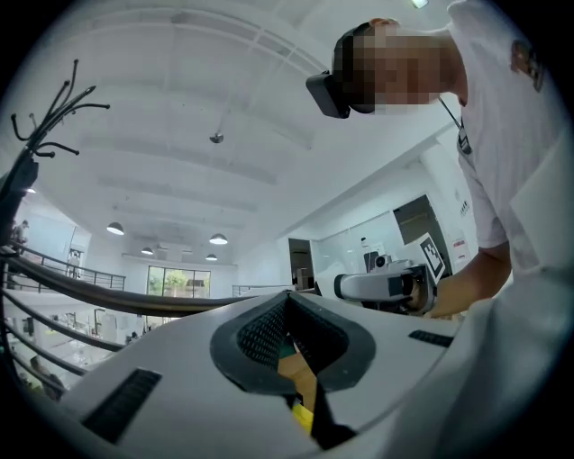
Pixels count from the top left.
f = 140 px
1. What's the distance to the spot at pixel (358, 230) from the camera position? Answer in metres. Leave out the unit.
3.931
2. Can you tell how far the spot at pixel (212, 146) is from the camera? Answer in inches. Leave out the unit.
104.4
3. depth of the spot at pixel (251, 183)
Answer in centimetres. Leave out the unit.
397.1
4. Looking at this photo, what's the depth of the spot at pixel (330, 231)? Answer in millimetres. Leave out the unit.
4749
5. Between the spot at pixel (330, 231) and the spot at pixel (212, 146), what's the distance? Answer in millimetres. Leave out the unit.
4398
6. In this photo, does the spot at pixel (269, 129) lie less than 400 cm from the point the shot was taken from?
Yes
